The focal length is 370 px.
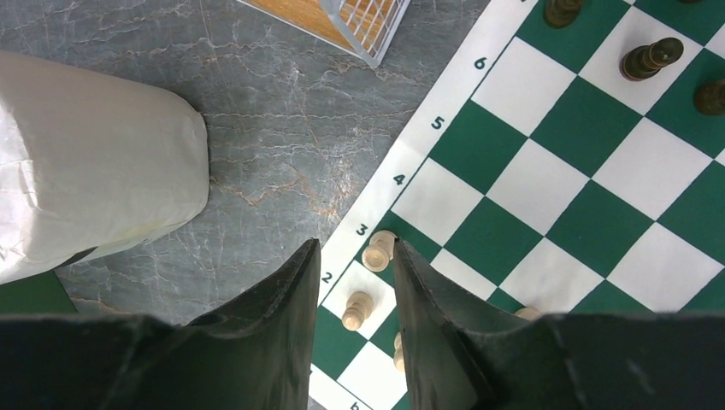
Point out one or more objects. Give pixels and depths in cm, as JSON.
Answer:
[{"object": "board", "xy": [522, 85], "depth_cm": 18.7}]

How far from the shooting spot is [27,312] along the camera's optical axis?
0.837 ft

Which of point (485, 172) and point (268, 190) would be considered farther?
point (268, 190)

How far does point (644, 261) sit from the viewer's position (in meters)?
0.18

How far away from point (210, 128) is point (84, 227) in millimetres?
99

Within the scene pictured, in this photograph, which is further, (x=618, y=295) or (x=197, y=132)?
(x=197, y=132)

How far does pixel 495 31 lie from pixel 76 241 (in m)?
0.22

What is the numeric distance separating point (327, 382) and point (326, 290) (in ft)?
0.20

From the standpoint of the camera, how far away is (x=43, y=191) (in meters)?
0.13

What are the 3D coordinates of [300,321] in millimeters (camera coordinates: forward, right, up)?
(94, -15, -30)

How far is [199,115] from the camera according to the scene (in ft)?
0.75

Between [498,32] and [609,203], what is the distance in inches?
4.06

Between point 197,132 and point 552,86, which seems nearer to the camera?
point 552,86

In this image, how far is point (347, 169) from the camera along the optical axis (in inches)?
8.46

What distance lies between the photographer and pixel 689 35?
0.554ft

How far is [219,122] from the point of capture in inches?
9.03

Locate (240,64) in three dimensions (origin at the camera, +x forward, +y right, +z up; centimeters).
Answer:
(22.1, -7.2, 8.5)

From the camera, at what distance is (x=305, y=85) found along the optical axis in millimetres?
214
